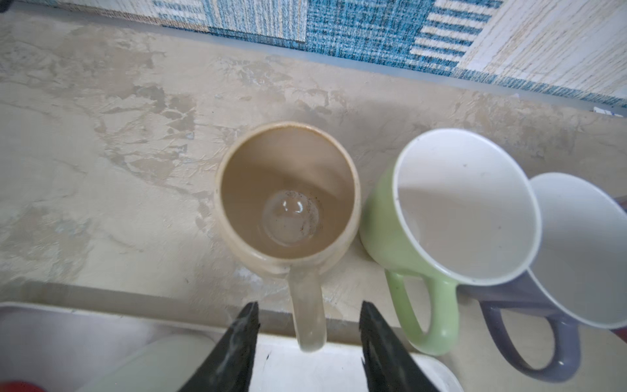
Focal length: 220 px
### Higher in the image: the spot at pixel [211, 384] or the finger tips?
the finger tips

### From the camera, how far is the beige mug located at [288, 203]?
21.6 cm

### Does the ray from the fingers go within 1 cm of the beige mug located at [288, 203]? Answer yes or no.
no

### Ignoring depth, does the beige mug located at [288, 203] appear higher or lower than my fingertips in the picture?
higher

